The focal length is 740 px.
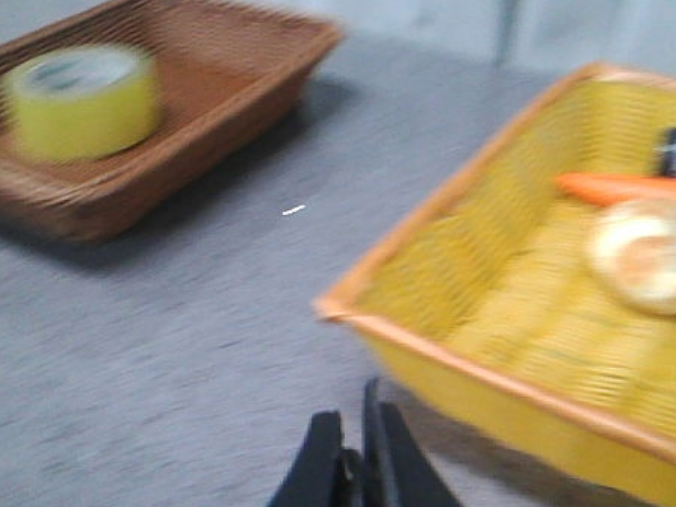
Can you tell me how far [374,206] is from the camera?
566 mm

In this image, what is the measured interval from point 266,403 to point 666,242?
0.249 m

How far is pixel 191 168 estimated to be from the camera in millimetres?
557

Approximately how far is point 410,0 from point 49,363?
55.3cm

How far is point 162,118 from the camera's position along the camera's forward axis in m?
0.651

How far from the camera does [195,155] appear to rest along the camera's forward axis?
541mm

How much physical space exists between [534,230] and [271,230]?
0.187m

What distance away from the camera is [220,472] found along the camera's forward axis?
369mm

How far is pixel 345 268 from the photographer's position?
1.650 feet

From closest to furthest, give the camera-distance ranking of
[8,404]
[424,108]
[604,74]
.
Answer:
[8,404]
[604,74]
[424,108]

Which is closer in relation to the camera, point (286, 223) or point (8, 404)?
point (8, 404)

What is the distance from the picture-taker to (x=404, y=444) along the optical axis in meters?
0.098

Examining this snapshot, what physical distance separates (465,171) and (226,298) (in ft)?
0.572

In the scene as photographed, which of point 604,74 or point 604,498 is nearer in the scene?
point 604,498

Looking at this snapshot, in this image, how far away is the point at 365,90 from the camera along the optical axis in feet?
2.388

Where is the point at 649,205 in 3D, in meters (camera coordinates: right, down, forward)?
(0.193, -0.030, 0.462)

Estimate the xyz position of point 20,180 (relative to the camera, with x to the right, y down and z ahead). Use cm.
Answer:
(-19.7, -4.5, 46.7)

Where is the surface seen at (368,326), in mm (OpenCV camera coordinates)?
(14, 32, 332)

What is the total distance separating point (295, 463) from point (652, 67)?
28.08 inches

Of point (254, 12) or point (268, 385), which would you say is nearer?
point (268, 385)

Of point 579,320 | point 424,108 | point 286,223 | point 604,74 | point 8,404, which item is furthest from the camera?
point 424,108

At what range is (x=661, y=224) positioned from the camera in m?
0.445

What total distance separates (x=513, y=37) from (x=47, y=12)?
1.778 feet
